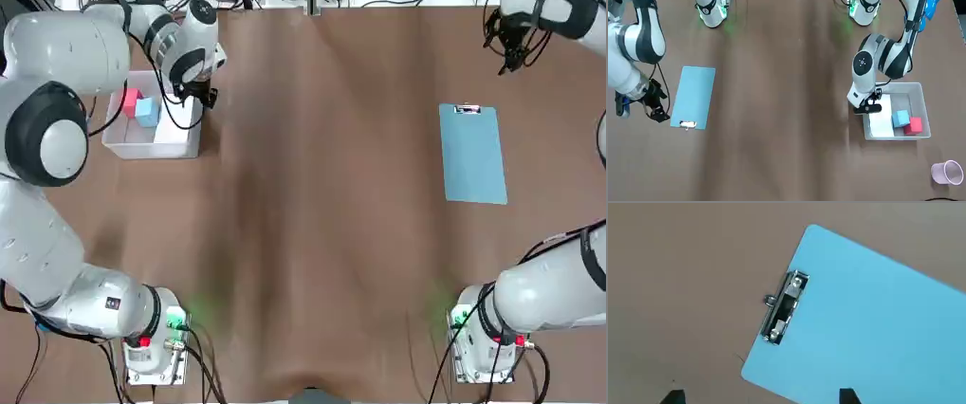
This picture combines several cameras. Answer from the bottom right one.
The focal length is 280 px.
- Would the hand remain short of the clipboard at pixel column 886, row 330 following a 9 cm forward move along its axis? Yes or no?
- yes
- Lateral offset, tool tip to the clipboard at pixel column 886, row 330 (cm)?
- 14.2 cm right
